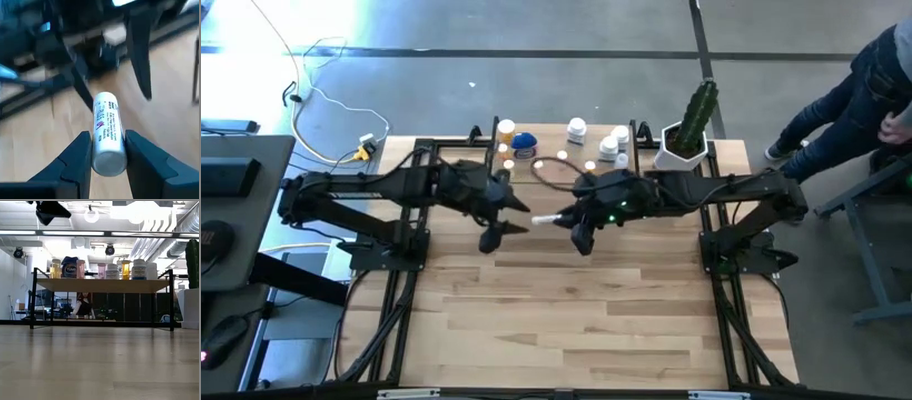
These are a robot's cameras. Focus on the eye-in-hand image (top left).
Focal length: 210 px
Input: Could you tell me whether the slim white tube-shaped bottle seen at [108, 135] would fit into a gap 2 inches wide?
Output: yes
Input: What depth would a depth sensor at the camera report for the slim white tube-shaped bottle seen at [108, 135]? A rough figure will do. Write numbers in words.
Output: four inches
